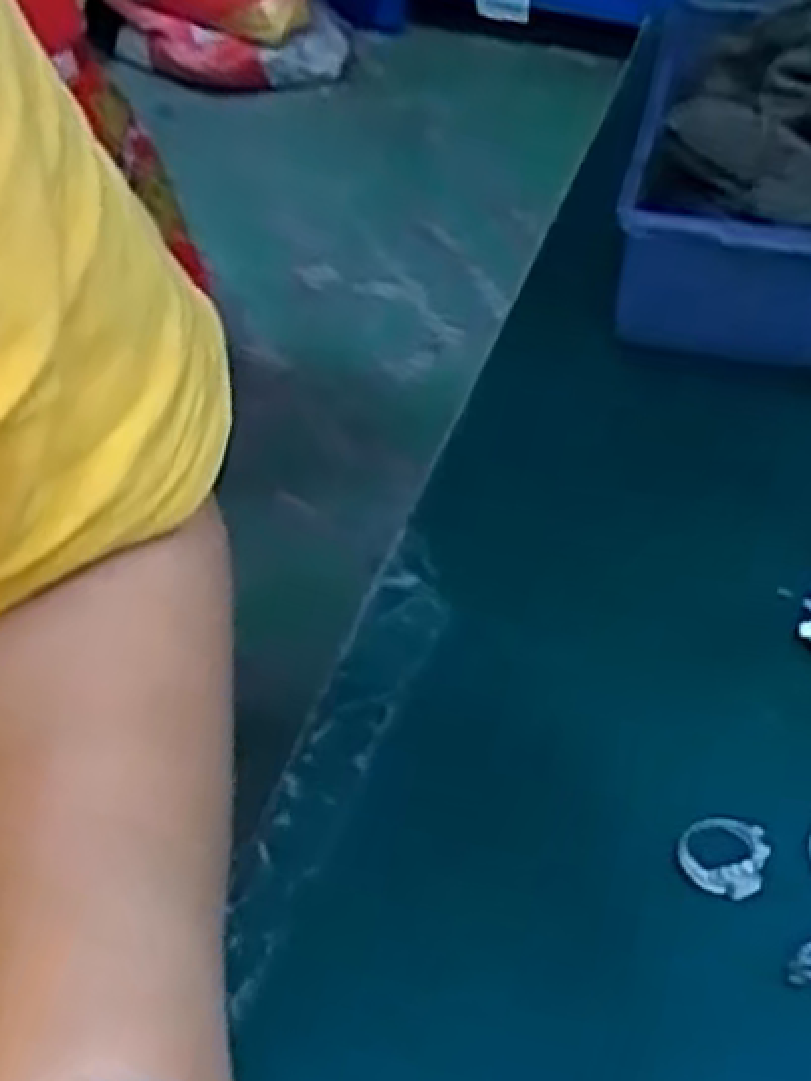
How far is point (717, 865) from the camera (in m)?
0.346
